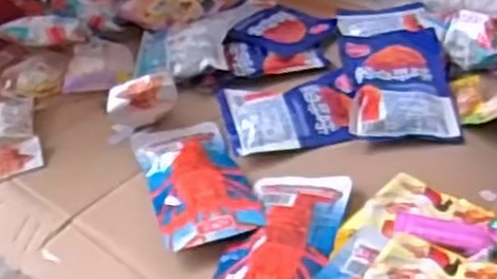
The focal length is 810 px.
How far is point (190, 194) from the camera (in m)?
0.82
